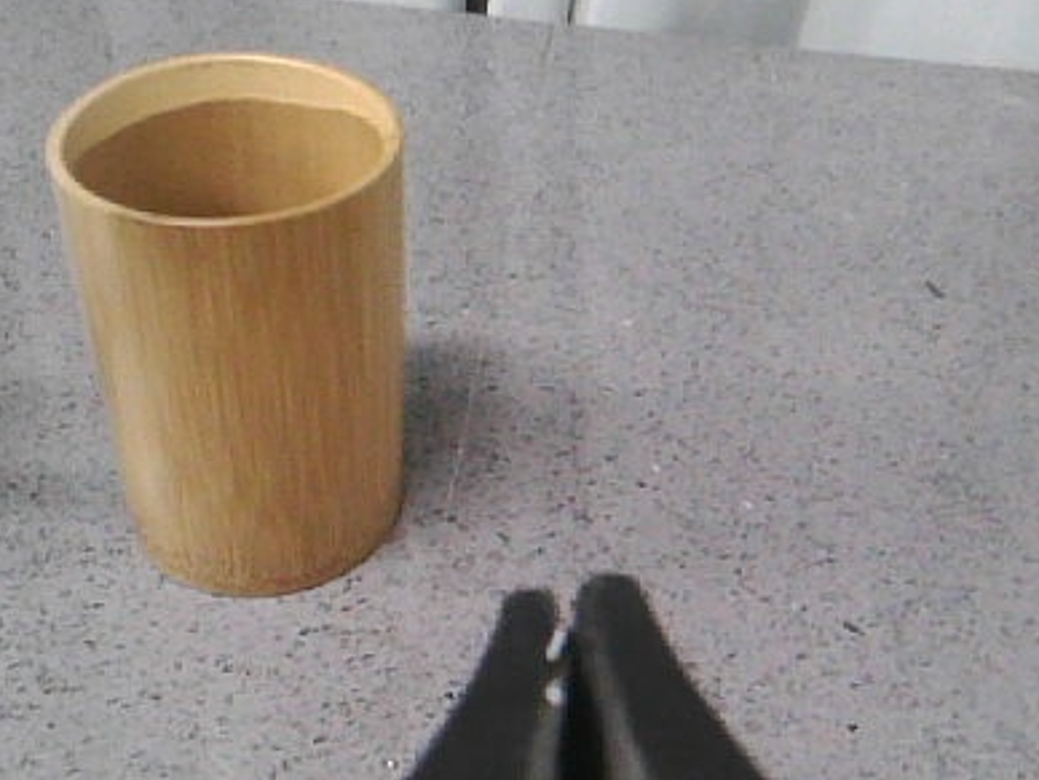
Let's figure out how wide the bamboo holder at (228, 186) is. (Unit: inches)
Side to side, the width of the bamboo holder at (228, 186) is about 3.0 in.
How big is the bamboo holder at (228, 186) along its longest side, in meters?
The span of the bamboo holder at (228, 186) along its longest direction is 0.145 m.
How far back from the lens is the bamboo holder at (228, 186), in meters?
In camera coordinates, the bamboo holder at (228, 186) has a depth of 0.364 m.
